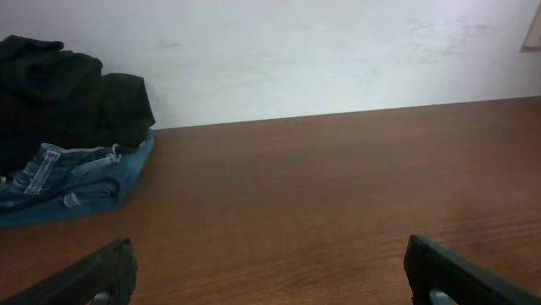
- Point to a white wall, then give the depth in cm.
- (341, 49), 61 centimeters
- Point to a blue garment.
- (78, 182)
- Depth estimate for the spot at (95, 288), please. (Unit: cm) No need to be exact. Reply in plain English.
- Close to 7 centimeters.
- At which pixel can you see any clothes, and how far away, in cm?
- (74, 96), 35 centimeters
